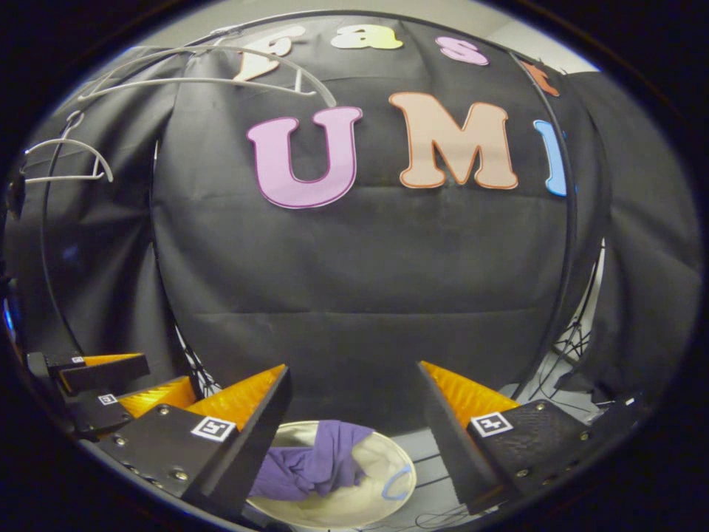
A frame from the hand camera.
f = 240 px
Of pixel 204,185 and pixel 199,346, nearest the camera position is pixel 204,185.
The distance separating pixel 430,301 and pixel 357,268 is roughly 21.5 cm.
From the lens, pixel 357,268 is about 56.4 cm away.
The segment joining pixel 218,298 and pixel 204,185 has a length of 35.4 cm.
